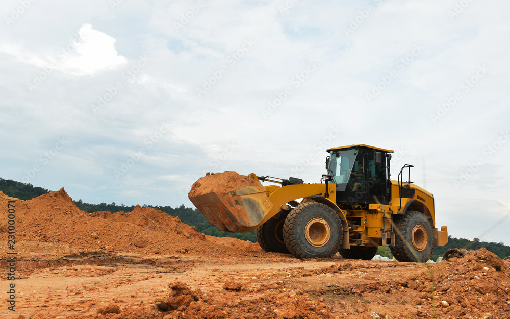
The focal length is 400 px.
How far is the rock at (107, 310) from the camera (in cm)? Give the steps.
Edge pixels: (97, 310), (119, 308)
True span ≈ 23.9 cm
Span in pixels = √((119 − 97)² + (310 − 308)²) = 22 px
Distance from the camera = focal length × true span / span in pixels = 400 × 23.9 / 22 = 434.5 cm
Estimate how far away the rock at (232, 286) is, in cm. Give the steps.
Edge pixels: (223, 285), (242, 287)
True span ≈ 25.7 cm
Span in pixels = √((242 − 223)² + (287 − 285)²) = 19 px
Distance from the camera = focal length × true span / span in pixels = 400 × 25.7 / 19 = 541.1 cm
